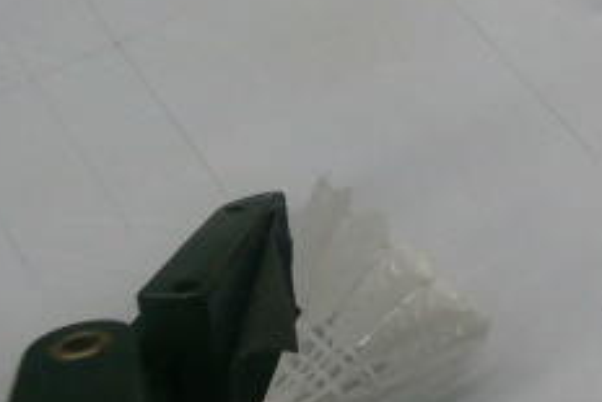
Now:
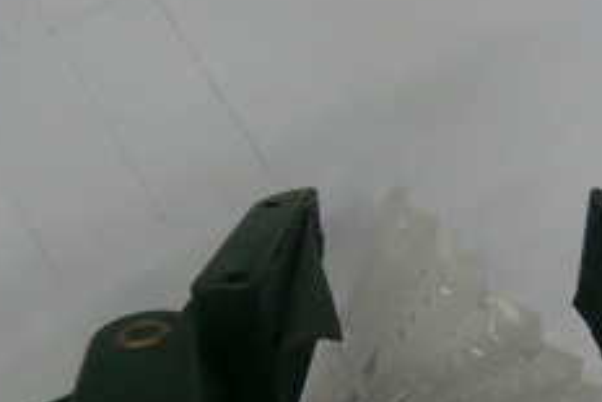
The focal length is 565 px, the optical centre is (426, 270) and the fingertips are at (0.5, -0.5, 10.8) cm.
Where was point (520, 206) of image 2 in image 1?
[433, 206]
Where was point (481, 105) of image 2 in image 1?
[398, 130]
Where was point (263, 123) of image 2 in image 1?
[216, 148]
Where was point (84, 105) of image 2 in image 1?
[59, 137]
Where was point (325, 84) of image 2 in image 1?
[268, 117]
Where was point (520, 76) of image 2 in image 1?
[429, 108]
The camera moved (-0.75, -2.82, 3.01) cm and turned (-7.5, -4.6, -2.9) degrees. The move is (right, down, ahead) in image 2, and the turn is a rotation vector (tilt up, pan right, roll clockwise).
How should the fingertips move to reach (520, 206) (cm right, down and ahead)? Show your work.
Match in image 1: (433, 206)
Lens distortion: small
Without the rotation = (433, 206) rotated by (7.5, 4.6, 2.9) degrees = (485, 131)
Disparity in y = 131 - 206 = -75 px
Pixels from centre = 131 - 270 = -139 px
Depth = (focal length × move down - pixels from centre × move ahead) / disparity = (565 × (-2.82) - (-139) × 3.01) / (-75) = (-1593.3 - (-418.39)) / (-75) = -1174.91 / (-75) = 15.7 cm
Right of the camera = (x - centre x) × depth / focal length = (520 - 426) × 15.7 / 565 = 2.6 cm
Down from the camera = (y - centre y) × depth / focal length = (206 - 270) × 15.7 / 565 = -1.8 cm
From the fingertips = (right, down, depth) - fingertips = (2.6, -1.8, 15.7) - (0.5, -0.5, 10.8) = (2.1, -1.3, 4.9) cm
Between the fingers? no
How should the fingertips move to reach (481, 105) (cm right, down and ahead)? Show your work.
Match in image 1: (398, 130)
Lens distortion: small
Without the rotation = (398, 130) rotated by (7.5, 4.6, 2.9) degrees = (453, 48)
Disparity in y = 48 - 105 = -57 px
Pixels from centre = 48 - 270 = -222 px
Depth = (focal length × move down - pixels from centre × move ahead) / disparity = (565 × (-2.82) - (-222) × 3.01) / (-57) = (-1593.3 - (-668.22)) / (-57) = -925.08 / (-57) = 16.2 cm
Right of the camera = (x - centre x) × depth / focal length = (481 - 426) × 16.2 / 565 = 1.6 cm
Down from the camera = (y - centre y) × depth / focal length = (105 - 270) × 16.2 / 565 = -4.7 cm
From the fingertips = (right, down, depth) - fingertips = (1.6, -4.7, 16.2) - (0.5, -0.5, 10.8) = (1.1, -4.2, 5.4) cm
Between the fingers? no
